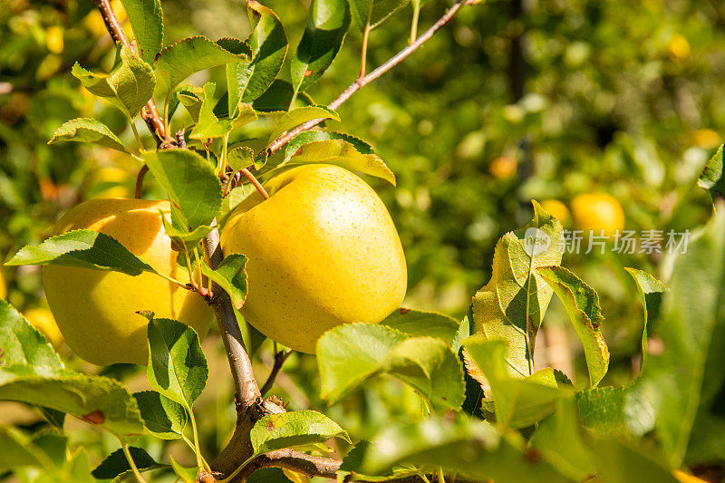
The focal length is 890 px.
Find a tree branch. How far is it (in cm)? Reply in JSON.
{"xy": [275, 371], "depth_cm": 45.5}
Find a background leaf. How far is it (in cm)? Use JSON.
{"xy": [83, 254], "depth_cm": 36.1}
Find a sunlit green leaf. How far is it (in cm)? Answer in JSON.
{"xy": [582, 317], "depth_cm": 34.6}
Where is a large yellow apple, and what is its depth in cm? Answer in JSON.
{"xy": [315, 255], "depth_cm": 39.9}
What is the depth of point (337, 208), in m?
0.409
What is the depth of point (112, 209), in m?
0.424
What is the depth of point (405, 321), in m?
0.445
